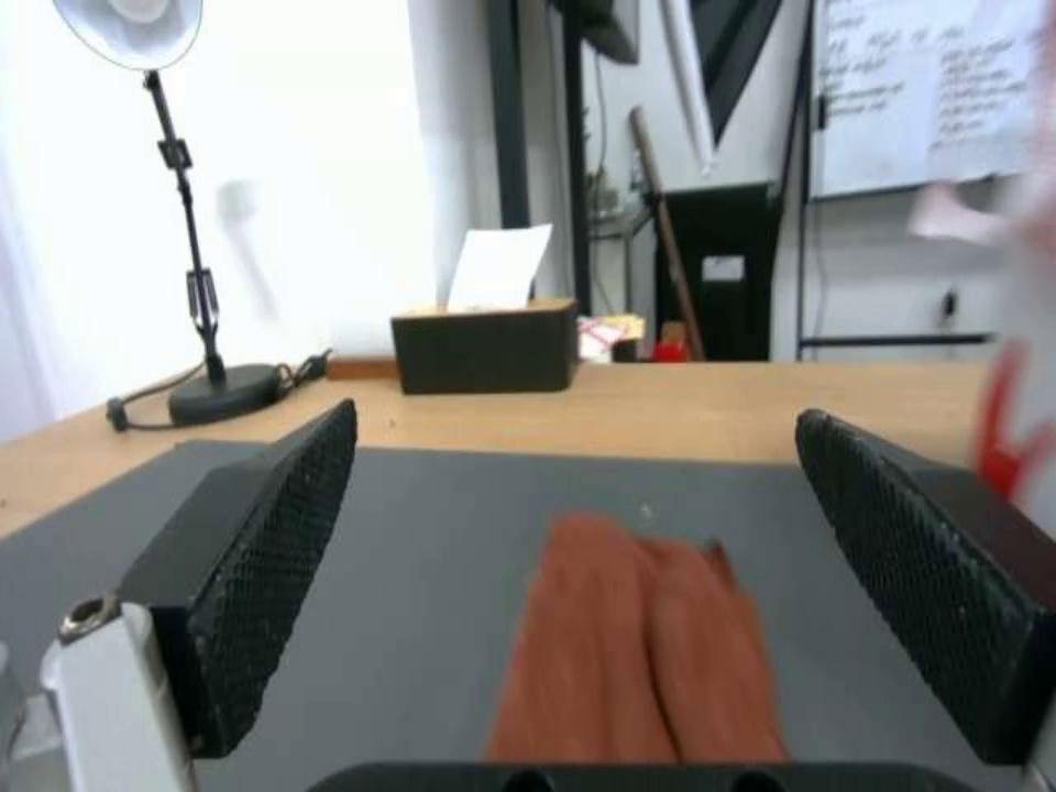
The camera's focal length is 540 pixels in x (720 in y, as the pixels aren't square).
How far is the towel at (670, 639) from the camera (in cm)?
27.6
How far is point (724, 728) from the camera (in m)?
0.224
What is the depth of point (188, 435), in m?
0.676
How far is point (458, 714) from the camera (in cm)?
26.3
